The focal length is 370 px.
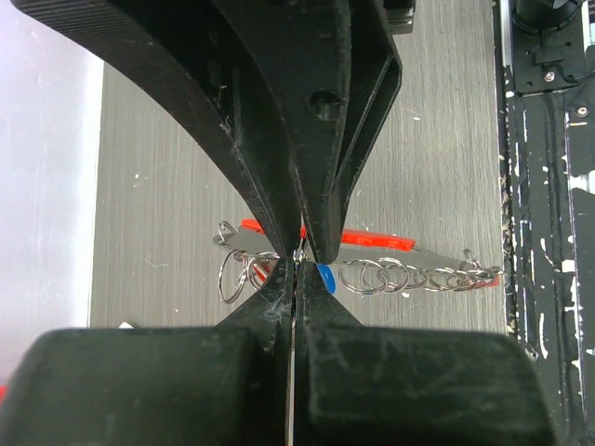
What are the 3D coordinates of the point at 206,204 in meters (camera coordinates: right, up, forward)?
(-0.151, 0.033, 0.606)

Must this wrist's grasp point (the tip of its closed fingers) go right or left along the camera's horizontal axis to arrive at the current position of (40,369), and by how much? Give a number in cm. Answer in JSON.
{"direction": "left", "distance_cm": 2.0}

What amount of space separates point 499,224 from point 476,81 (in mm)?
185

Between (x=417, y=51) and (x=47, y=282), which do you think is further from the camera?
(x=47, y=282)

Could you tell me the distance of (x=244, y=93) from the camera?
10.1cm

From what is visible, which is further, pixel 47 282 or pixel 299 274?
pixel 47 282

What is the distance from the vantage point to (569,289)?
403mm

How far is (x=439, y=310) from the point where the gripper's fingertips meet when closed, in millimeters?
366

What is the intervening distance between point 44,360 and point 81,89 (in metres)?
0.841

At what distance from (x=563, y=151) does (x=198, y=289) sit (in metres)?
0.540

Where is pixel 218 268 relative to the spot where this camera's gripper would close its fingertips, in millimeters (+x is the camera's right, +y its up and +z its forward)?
(-124, -54, 438)

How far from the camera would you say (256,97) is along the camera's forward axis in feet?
0.349

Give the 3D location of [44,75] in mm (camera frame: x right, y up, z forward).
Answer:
(-458, 269, 650)

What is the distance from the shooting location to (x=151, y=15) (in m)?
0.069

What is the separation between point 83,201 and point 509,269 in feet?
2.419

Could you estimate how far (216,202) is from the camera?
59.9 centimetres

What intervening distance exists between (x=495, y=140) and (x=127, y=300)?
0.637 metres

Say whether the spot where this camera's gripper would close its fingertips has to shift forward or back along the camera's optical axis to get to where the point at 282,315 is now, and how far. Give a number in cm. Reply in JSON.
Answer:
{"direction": "back", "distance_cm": 6.2}

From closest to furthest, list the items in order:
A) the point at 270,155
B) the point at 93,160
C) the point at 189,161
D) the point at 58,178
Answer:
the point at 270,155, the point at 189,161, the point at 58,178, the point at 93,160

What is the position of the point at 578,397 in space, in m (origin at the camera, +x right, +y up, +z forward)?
(0.306, -0.188, 0.392)

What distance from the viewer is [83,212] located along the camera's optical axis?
70.9 centimetres

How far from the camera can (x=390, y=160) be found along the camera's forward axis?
494mm

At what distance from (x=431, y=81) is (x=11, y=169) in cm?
67.2

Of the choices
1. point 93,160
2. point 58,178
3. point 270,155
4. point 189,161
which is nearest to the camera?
point 270,155

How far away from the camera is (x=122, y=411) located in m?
0.029

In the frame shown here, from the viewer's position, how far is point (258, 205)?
0.124m

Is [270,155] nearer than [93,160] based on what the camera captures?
Yes
